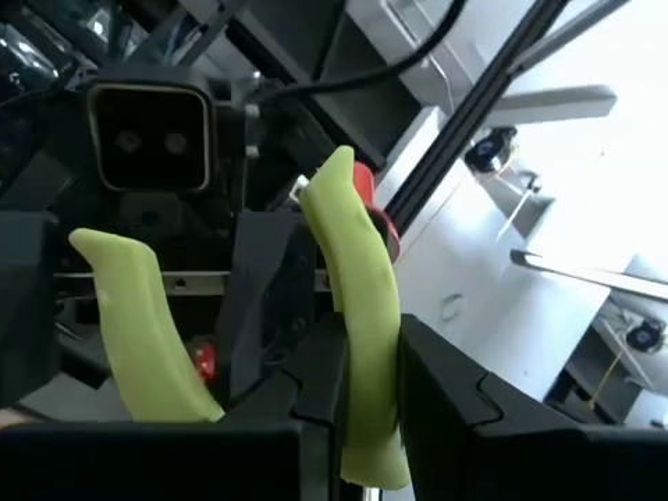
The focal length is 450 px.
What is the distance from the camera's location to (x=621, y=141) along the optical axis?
2560 millimetres

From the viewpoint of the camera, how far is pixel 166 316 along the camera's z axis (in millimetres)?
108

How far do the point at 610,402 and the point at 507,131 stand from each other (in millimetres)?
2942

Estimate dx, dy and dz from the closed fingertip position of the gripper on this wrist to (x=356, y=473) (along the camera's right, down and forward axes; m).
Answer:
(-0.003, 0.027, -0.015)

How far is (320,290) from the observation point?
0.17m

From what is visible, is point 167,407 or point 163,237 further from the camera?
point 163,237

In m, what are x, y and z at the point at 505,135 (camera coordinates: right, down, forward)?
(1.149, -0.767, 3.034)

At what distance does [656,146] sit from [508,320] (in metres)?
1.45

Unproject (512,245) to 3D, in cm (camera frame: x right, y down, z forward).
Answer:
(131.9, -3.5, 334.6)

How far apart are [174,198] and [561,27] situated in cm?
71.8

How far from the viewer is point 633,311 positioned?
402.1 cm

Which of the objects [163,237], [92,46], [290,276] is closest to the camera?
[290,276]

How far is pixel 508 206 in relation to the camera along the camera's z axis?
3396mm

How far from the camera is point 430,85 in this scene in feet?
10.84

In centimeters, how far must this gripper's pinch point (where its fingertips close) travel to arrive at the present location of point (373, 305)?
1.5

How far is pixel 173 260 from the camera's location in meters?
0.19

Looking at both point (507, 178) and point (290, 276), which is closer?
point (290, 276)

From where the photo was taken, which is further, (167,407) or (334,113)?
(334,113)

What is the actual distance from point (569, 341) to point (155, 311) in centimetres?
377.9

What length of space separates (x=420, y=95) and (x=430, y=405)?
364.9 centimetres

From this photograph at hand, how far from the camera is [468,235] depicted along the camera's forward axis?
3.28 meters

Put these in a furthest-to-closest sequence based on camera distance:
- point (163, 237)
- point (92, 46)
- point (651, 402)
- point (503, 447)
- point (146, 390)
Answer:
point (651, 402) > point (92, 46) > point (163, 237) > point (146, 390) > point (503, 447)

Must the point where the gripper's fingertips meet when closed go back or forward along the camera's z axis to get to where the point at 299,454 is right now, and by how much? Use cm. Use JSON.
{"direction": "back", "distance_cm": 7.4}

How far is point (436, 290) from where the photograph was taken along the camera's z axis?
10.569 ft

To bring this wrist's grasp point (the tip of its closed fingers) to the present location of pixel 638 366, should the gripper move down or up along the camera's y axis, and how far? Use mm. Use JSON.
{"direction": "down", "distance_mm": 1052}

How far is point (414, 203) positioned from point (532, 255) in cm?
279.7

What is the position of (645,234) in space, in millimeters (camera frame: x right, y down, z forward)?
(2097, -108, 3055)
